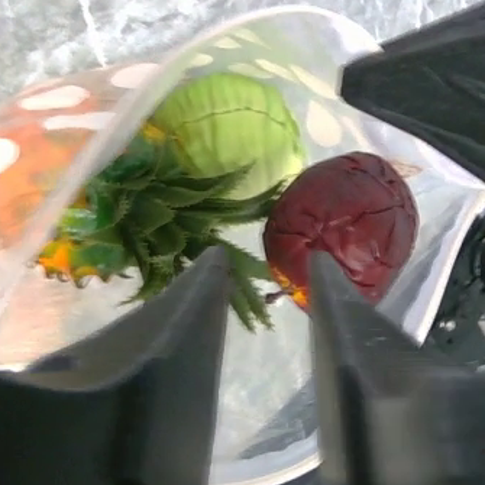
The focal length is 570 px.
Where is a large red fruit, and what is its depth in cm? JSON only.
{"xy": [349, 206], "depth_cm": 21.8}
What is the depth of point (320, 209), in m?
0.22
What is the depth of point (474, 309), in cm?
55.2
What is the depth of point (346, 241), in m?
0.21
